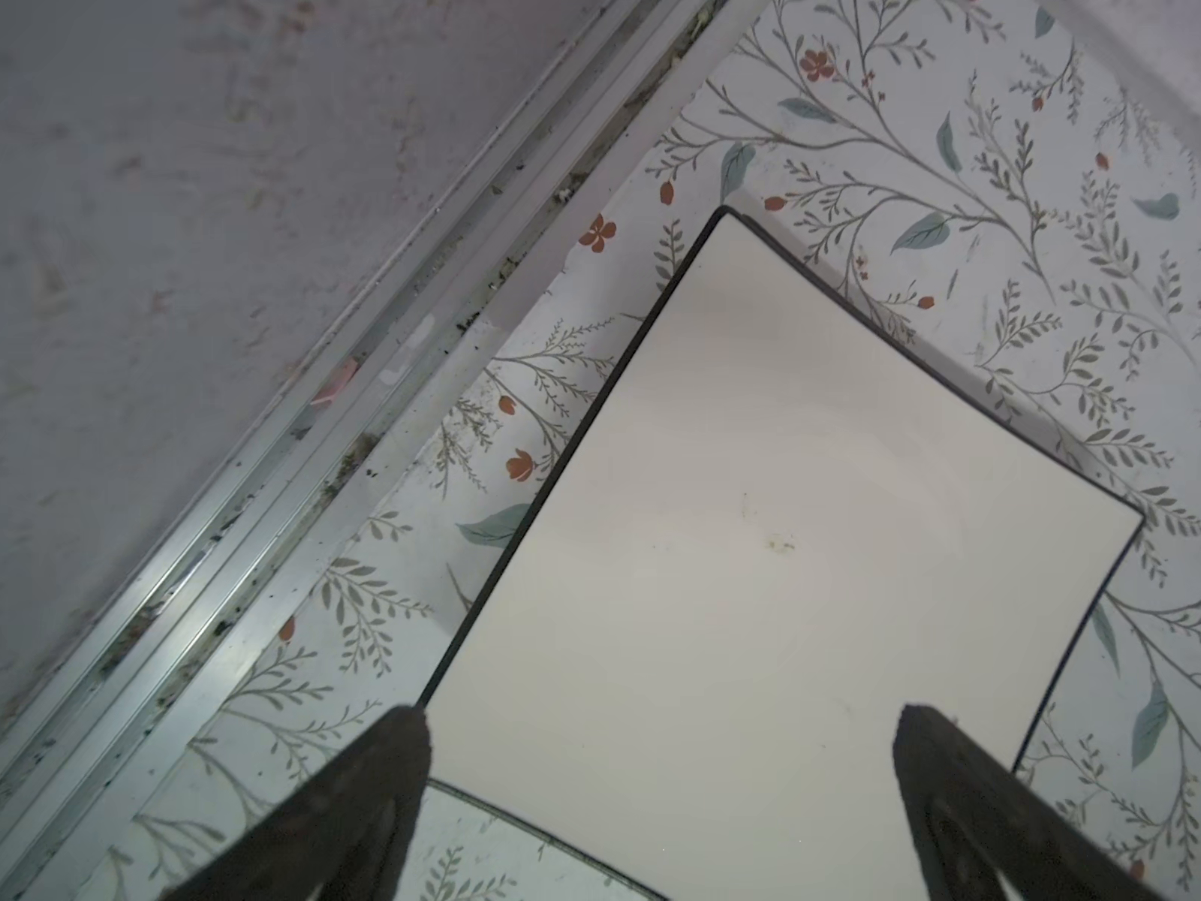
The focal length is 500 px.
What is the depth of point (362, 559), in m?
0.202
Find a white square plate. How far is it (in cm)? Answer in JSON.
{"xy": [802, 552], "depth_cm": 20.7}
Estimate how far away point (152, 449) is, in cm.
20.2
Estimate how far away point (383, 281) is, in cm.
25.4
